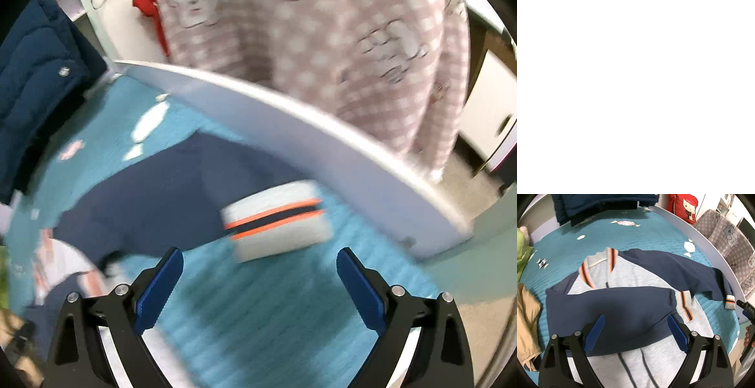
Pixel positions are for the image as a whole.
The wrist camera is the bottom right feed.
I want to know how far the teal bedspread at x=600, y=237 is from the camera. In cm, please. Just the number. 33.8
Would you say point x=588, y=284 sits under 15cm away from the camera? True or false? False.
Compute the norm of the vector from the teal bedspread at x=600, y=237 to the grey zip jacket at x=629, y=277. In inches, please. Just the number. 10.3
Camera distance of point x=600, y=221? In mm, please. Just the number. 421
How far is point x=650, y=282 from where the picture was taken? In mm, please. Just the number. 247
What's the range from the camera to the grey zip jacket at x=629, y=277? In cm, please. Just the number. 24.8
